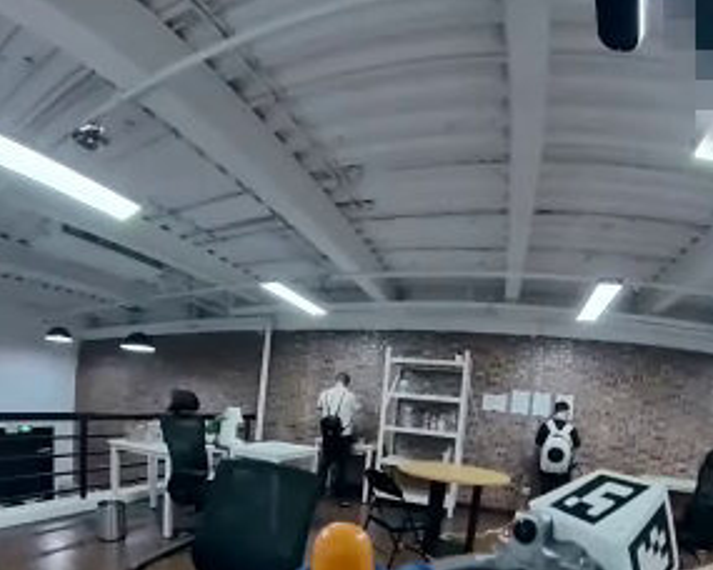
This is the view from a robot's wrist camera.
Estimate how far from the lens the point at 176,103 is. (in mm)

Roughly 1784 millimeters.

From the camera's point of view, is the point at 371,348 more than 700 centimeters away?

No.

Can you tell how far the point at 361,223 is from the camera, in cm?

Roughly 375.8 centimeters.

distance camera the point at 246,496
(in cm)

Roughly 120.9 centimeters.

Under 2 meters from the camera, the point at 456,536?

No.

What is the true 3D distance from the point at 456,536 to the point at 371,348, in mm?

Roughly 2653 millimeters.

